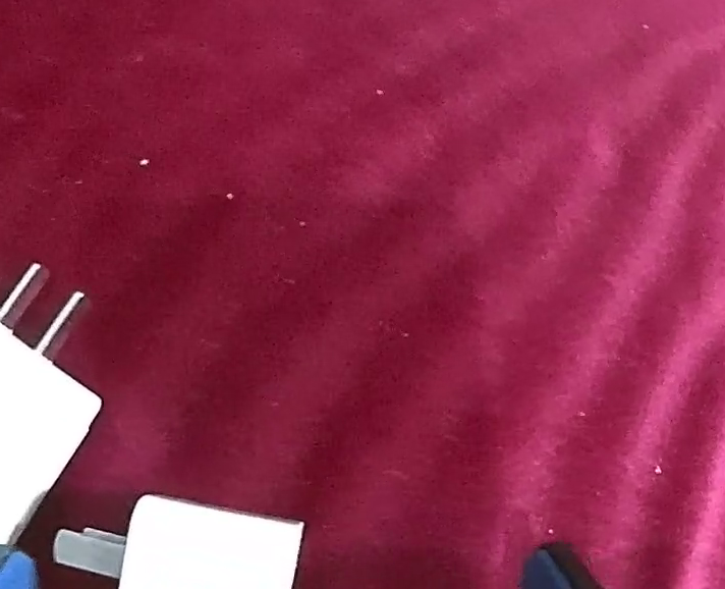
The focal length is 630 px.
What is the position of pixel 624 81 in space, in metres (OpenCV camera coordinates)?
(0.081, -0.067, 0.173)

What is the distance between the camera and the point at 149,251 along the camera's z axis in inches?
5.40

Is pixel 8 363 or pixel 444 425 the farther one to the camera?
pixel 444 425

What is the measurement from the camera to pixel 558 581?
0.091 metres

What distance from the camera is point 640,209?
0.517ft

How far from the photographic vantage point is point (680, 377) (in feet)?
0.469

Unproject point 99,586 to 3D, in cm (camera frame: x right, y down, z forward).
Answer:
(-5.4, 5.9, 11.0)

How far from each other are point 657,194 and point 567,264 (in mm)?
40

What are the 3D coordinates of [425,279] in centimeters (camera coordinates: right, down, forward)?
(1.4, -0.3, 14.2)

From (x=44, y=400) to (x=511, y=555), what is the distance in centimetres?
10.0

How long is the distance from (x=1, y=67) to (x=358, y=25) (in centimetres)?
10.4

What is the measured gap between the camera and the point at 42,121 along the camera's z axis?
0.147 meters

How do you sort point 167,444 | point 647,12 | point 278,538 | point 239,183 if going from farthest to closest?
point 647,12 → point 239,183 → point 167,444 → point 278,538

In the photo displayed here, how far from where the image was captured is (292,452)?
12.5cm

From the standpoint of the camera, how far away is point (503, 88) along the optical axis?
6.50 inches

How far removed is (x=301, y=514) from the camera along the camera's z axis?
0.121 metres

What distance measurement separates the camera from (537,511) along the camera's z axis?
0.417 feet

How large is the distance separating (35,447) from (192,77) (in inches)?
4.04

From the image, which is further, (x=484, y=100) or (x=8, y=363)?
(x=484, y=100)

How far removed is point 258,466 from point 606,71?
0.493 feet

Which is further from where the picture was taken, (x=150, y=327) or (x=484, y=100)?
(x=484, y=100)

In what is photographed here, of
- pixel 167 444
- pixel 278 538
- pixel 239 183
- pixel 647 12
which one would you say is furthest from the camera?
pixel 647 12

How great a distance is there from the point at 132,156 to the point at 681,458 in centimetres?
15.4
